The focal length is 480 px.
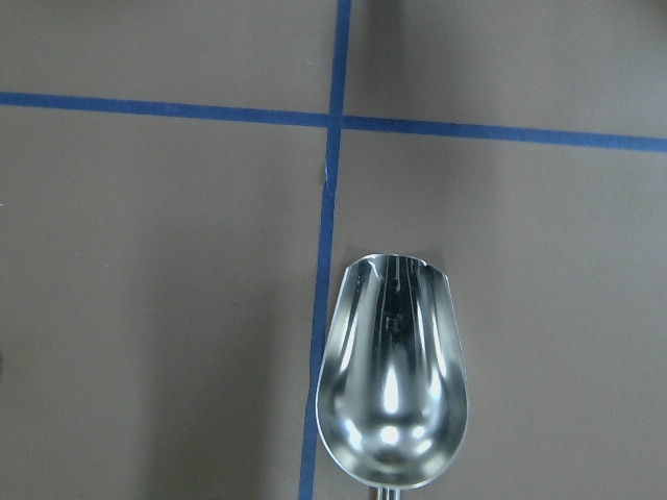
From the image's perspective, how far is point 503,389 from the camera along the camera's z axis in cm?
35.0

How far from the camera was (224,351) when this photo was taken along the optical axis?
0.352 meters

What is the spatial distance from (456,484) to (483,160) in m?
0.237

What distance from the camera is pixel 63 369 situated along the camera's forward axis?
1.157 ft

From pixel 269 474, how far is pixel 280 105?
270 mm

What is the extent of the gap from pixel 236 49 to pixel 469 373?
29.5cm

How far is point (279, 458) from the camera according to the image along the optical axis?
35.0cm

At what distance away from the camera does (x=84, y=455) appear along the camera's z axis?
350mm

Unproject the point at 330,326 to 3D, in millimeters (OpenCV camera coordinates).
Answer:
(-3, 57, 352)

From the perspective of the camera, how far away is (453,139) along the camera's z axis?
0.356 m

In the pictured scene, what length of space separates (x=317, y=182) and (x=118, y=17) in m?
0.195

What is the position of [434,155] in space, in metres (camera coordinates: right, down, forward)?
(0.073, -0.069, 0.356)

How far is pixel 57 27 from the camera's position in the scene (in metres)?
0.361

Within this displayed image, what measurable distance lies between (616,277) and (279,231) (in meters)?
0.249

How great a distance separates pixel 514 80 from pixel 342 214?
16.2 centimetres

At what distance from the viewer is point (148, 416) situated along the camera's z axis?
35.1 cm

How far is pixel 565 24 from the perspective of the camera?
1.176 ft

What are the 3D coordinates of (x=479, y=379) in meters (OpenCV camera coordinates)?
(0.106, 0.096, 0.351)
